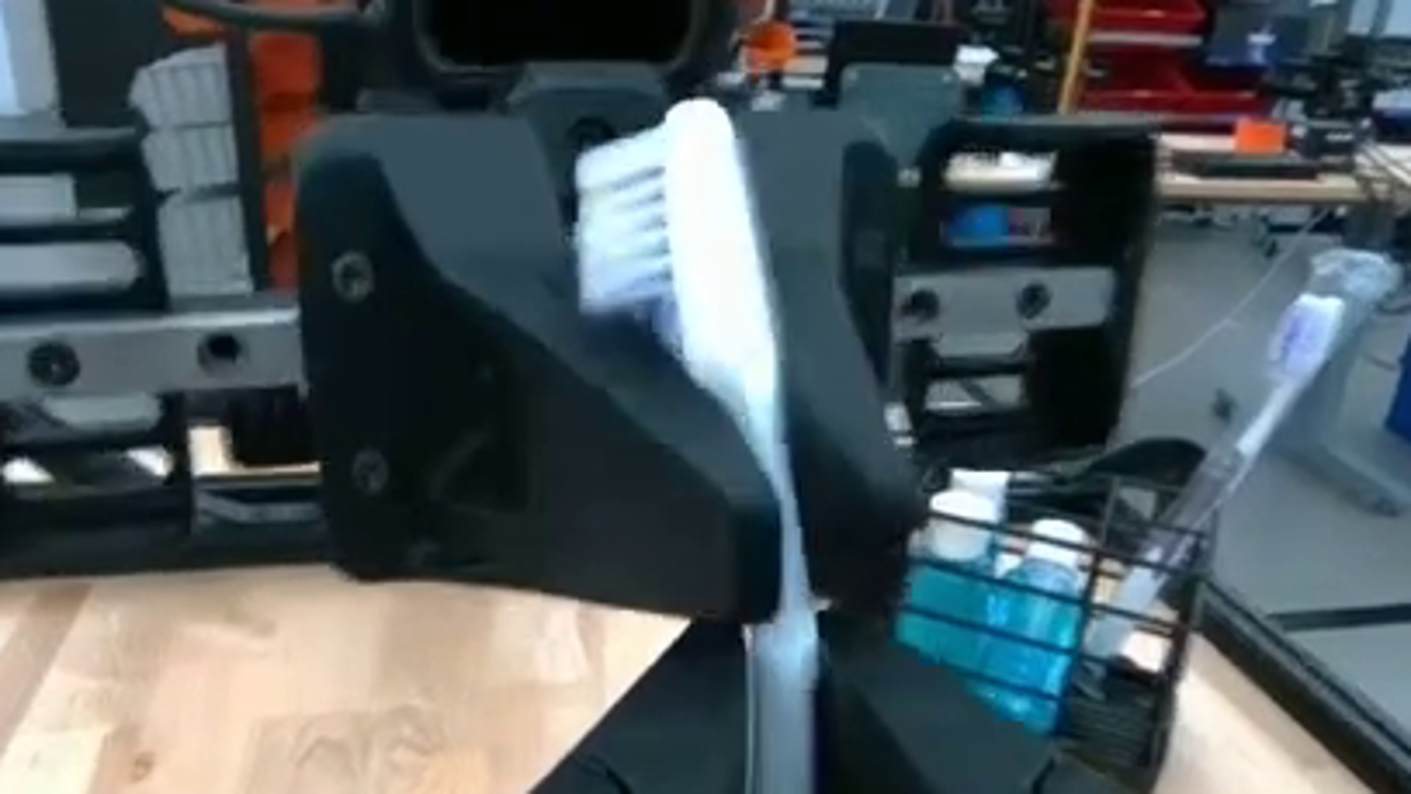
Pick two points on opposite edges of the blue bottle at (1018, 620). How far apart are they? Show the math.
Physical size: about 3.7 cm
Endpoints: (985, 614), (1080, 632)
Apparent size = sqrt((1080 - 985)^2 + (632 - 614)^2) = 97 px
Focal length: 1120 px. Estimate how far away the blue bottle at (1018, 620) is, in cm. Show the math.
Depth = focal length * physical size / apparent size = 1120 * 3.7 / 97 = 42.7 cm
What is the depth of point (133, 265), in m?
0.158
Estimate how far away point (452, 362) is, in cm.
14.4
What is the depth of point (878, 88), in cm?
218.2
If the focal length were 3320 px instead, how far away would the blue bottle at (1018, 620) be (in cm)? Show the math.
Depth = focal length * physical size / apparent size = 3320 * 3.7 / 97 = 126.6 cm
